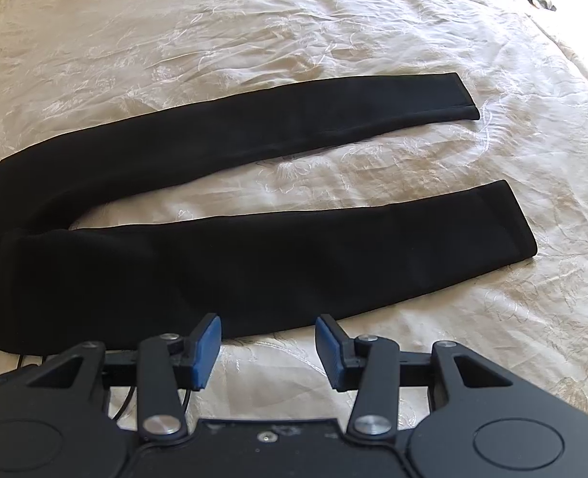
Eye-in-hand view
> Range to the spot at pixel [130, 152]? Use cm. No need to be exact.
44 cm.
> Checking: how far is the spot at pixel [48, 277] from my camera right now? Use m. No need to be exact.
0.34 m.
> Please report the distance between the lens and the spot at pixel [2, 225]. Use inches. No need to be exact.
16 in.
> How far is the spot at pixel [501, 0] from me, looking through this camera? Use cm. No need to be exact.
65 cm.
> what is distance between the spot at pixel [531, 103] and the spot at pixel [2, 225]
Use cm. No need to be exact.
84 cm.
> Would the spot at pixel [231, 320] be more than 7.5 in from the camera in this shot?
Yes.
